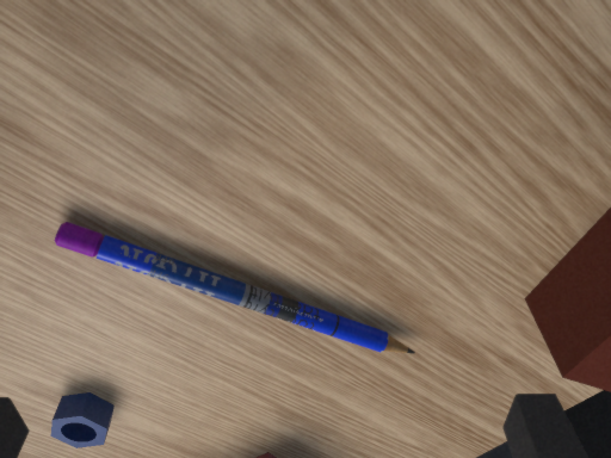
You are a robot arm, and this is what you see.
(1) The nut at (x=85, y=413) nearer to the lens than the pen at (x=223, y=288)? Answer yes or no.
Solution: No
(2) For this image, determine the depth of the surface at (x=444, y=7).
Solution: 4.6 inches
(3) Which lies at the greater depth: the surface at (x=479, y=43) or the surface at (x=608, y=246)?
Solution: The surface at (x=608, y=246)
